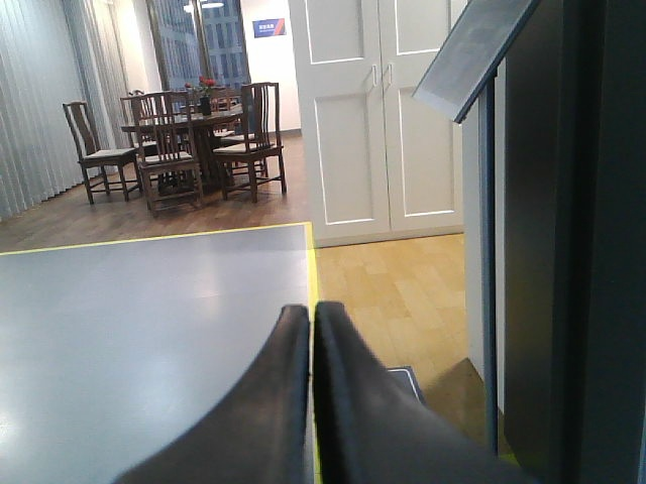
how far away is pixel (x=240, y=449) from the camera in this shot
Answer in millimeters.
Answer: That's 63 millimeters.
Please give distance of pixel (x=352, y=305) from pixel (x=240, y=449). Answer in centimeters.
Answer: Estimated: 208.2 centimeters.
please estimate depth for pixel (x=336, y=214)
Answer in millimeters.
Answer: The depth is 2818 millimeters.
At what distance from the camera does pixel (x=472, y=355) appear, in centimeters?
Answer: Approximately 167.9 centimeters.
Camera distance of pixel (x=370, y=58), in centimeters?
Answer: Around 251.6 centimeters.
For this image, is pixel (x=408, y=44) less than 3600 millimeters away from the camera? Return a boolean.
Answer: true
